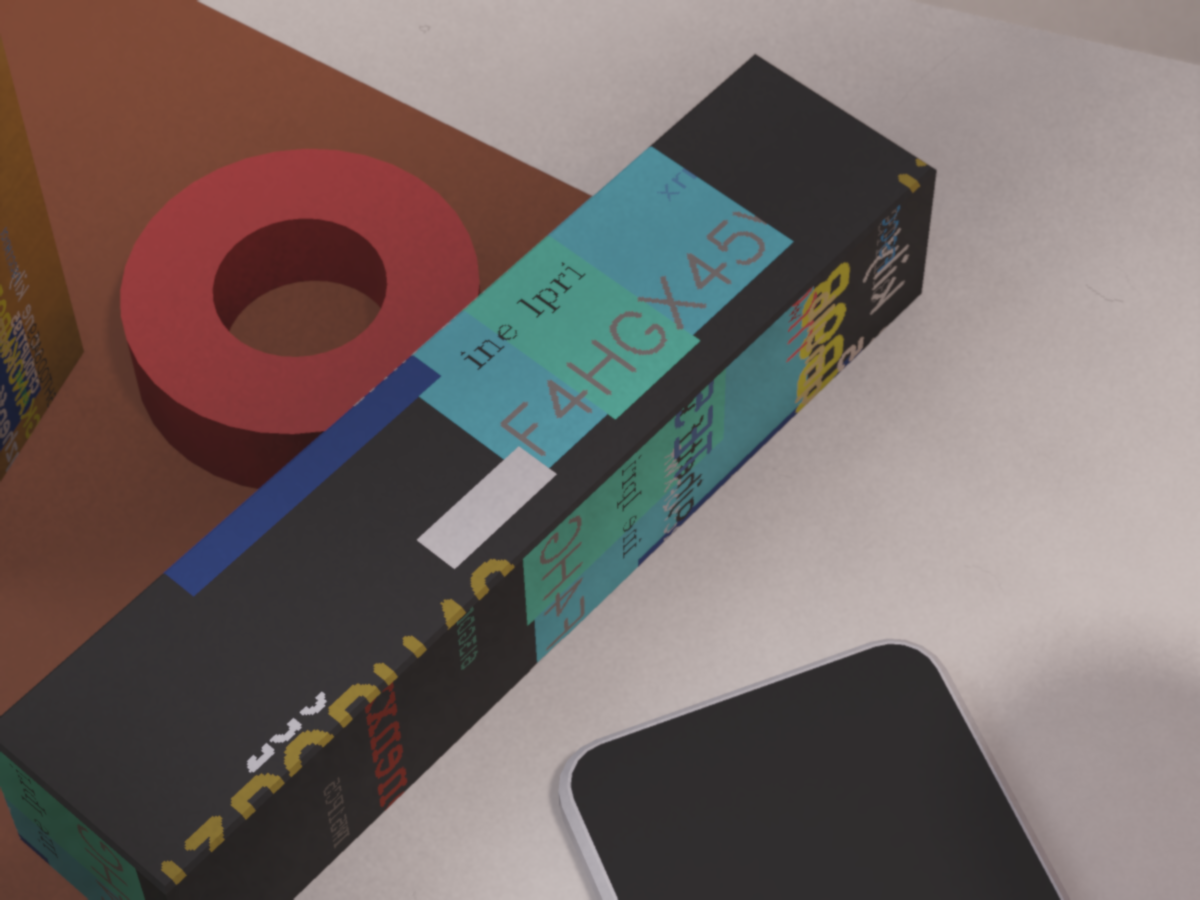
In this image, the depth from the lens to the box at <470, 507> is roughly 49.6 cm.
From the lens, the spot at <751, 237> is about 52.7 cm away.
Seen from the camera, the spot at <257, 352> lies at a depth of 53.8 cm.
